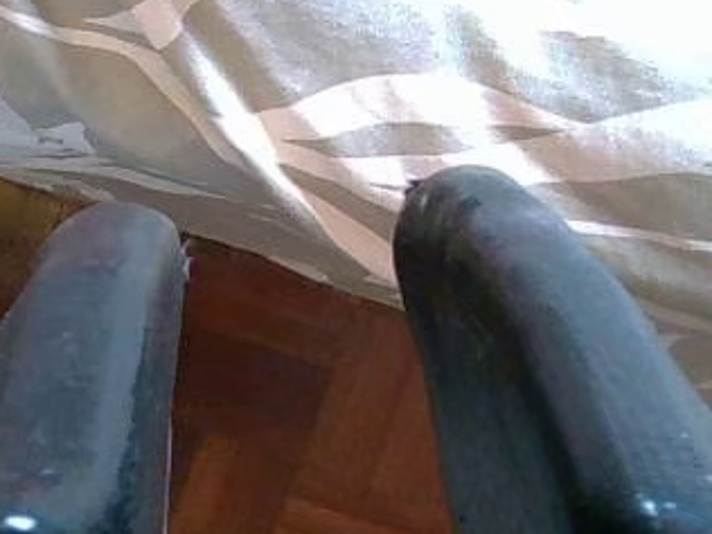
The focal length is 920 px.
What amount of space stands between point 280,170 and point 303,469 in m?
0.482

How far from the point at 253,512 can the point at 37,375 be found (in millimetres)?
674

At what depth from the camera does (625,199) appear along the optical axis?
26.3cm

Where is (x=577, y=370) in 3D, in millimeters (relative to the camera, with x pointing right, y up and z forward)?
(15, -7, 65)

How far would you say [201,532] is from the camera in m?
0.703

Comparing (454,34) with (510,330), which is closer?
(510,330)

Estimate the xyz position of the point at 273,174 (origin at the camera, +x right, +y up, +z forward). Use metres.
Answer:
(-0.025, 0.026, 0.263)

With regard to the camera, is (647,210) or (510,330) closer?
(510,330)

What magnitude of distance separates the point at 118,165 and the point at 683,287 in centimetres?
17.5

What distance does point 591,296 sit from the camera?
0.072 meters

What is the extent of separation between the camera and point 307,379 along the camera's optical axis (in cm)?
69.5

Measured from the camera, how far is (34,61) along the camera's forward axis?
0.244m

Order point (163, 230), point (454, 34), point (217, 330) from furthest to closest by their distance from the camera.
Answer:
point (217, 330) → point (454, 34) → point (163, 230)

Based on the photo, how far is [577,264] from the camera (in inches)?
2.97

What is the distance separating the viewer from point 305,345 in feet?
2.265

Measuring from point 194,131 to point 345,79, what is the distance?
0.149 feet

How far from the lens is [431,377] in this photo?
93 mm

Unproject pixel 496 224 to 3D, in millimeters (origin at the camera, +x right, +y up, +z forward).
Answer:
(12, 4, 81)

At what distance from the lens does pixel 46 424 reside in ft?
0.191

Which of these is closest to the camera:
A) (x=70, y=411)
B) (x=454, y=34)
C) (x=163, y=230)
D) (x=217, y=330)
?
(x=70, y=411)

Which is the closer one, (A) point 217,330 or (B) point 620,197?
(B) point 620,197

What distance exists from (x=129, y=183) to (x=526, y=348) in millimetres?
260

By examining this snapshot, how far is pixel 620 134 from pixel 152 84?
5.00 inches
